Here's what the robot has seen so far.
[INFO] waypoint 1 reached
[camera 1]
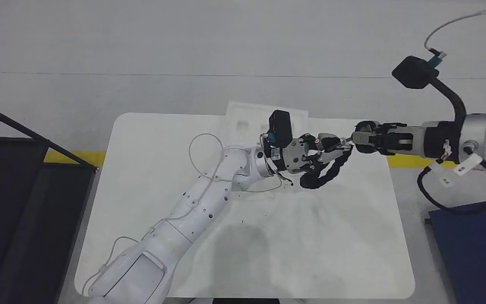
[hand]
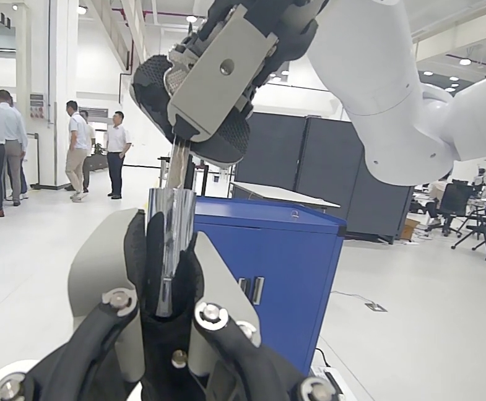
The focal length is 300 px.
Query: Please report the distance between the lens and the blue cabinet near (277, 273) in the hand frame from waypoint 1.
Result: approx. 110 cm
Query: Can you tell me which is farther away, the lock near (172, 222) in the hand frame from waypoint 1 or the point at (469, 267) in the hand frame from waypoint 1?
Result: the point at (469, 267) in the hand frame from waypoint 1
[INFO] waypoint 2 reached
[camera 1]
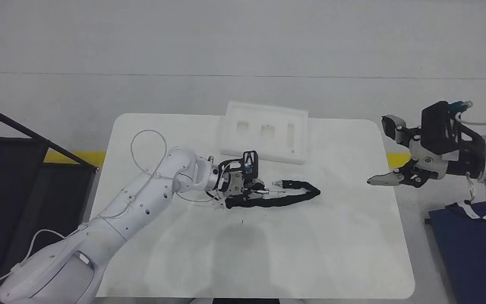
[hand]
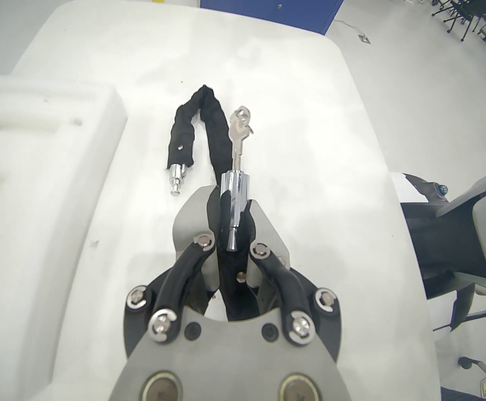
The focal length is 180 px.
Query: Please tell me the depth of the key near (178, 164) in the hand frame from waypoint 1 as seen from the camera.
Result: approx. 12 cm
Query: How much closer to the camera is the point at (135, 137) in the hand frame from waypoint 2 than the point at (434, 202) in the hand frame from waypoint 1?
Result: 550 cm
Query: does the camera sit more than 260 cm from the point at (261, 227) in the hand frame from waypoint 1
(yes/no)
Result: no
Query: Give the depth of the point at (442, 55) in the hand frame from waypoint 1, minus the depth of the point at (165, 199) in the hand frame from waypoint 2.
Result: 670 cm
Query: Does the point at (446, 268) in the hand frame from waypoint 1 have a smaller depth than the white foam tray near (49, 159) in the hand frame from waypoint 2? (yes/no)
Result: no
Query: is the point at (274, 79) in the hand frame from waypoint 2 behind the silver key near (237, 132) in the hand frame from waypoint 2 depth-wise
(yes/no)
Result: yes
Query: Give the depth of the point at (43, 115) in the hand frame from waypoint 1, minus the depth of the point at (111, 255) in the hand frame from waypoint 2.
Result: 445 cm
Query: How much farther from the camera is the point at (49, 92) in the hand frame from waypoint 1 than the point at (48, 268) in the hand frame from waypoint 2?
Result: 442 cm
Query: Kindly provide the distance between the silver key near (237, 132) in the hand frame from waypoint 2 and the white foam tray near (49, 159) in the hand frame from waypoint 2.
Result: approx. 19 cm
